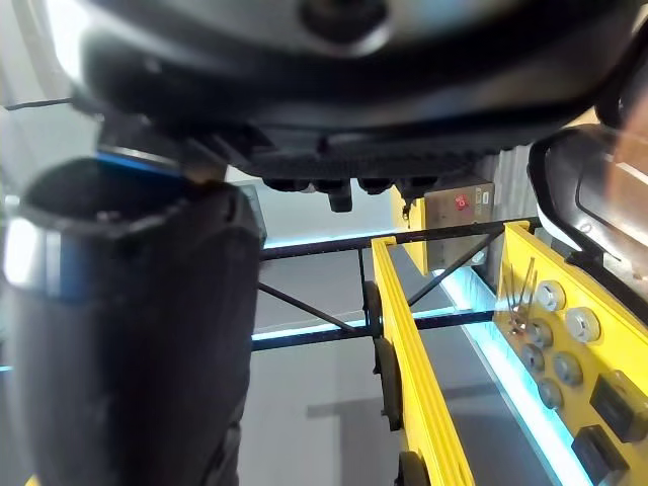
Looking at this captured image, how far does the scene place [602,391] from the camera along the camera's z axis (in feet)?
2.371

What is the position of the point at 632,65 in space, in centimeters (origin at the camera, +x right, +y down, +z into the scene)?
(5.2, -3.2, 5.1)

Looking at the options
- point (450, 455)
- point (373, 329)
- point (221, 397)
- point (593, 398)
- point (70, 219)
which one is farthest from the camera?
point (373, 329)

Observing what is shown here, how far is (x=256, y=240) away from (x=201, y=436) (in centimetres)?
4.1

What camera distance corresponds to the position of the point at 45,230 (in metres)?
0.038

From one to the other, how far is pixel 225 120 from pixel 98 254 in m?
0.030

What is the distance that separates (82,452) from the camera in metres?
0.043

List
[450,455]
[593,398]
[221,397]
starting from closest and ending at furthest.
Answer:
[221,397]
[450,455]
[593,398]

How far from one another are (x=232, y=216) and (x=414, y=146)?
38 millimetres

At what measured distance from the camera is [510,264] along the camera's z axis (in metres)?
1.161

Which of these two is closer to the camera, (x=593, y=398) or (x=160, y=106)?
(x=160, y=106)

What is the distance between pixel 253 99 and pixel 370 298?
104.8cm

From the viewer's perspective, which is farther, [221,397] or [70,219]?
[221,397]

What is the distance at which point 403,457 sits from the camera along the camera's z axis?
0.578 m

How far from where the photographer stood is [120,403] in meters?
0.044

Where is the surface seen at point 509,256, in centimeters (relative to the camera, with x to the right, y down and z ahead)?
(67.7, 2.7, 116.7)

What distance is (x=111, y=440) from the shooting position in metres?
0.044

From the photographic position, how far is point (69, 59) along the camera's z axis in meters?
0.048

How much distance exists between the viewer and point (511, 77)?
47mm

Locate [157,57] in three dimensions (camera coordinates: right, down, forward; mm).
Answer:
(-27, -30, 47)

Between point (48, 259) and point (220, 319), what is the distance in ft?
0.094

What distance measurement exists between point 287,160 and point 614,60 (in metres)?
0.058

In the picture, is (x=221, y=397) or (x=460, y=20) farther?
(x=221, y=397)
